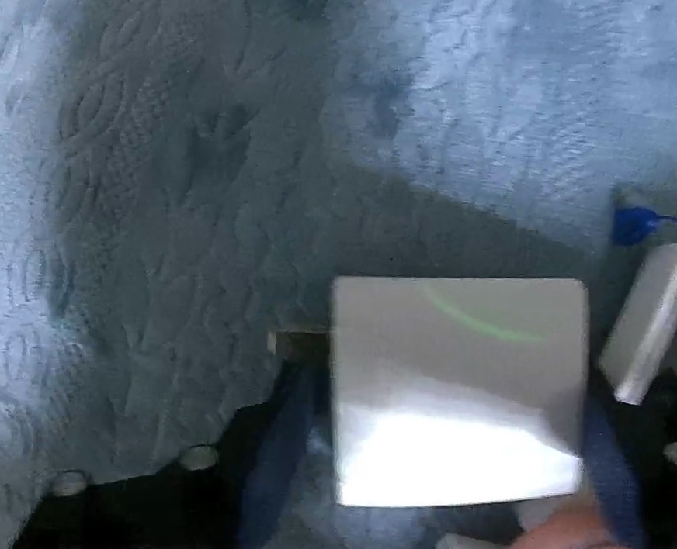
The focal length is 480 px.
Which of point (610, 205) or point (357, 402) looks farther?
point (610, 205)

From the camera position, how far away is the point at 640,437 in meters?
0.073

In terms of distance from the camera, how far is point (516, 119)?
0.407ft

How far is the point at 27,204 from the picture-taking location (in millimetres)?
132

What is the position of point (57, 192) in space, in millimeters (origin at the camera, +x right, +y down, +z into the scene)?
(-91, -23, 132)

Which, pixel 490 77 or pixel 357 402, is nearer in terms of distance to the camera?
pixel 357 402

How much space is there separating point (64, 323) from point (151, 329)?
0.032 meters

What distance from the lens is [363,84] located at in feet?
0.417

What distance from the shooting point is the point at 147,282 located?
0.421 feet

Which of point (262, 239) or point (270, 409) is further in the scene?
point (262, 239)

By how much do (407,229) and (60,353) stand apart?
112mm

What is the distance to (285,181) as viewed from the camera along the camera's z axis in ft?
0.417

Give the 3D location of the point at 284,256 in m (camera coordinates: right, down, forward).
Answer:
(-0.014, -0.005, 0.126)

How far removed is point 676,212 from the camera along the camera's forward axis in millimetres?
120

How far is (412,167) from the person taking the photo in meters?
0.125

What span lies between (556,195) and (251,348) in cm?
9.4
